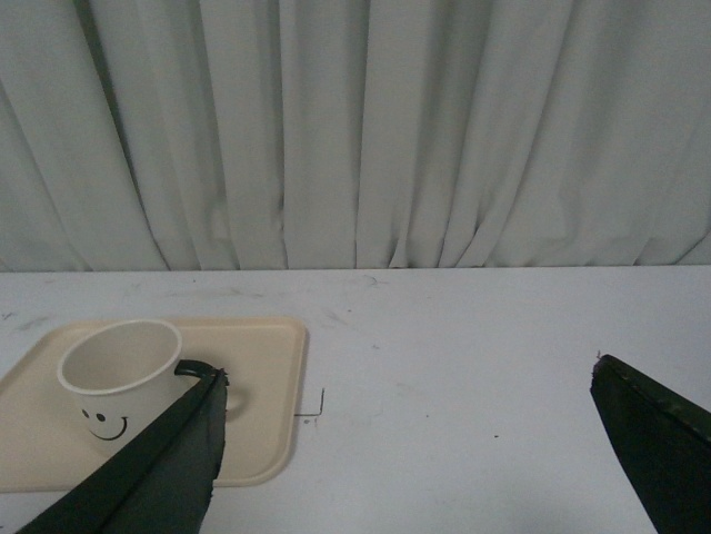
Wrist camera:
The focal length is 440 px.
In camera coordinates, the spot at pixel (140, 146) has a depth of 0.54 metres.
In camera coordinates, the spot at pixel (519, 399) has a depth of 0.44 metres.
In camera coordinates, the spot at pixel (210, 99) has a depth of 0.51 metres.
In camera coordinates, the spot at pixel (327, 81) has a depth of 0.49 metres.
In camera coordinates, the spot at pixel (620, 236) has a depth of 0.62 metres.
